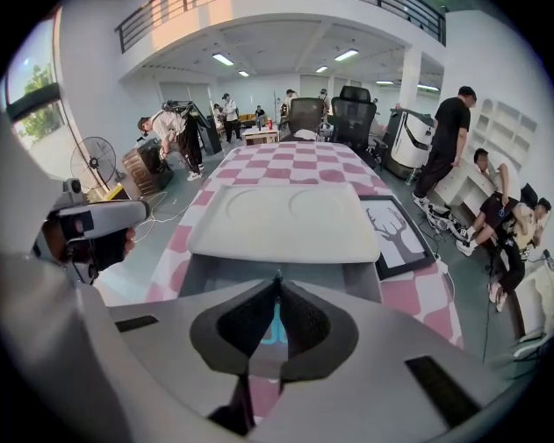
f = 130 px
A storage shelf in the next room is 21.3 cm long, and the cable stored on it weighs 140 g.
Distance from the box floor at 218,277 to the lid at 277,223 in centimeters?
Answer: 13.5
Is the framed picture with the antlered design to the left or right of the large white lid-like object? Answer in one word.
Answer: Right
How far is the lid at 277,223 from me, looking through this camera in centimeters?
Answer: 18.4
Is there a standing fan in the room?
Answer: Yes, there is a fan standing on the left side of the room.
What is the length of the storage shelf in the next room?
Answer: The storage shelf is 21.3 cm long.
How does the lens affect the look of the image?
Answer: The wide fisheye lens bends straight lines and leaves dark, rounded corners.
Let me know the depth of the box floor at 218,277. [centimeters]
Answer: 20.2
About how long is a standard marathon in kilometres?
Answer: About 42.2 kilometres
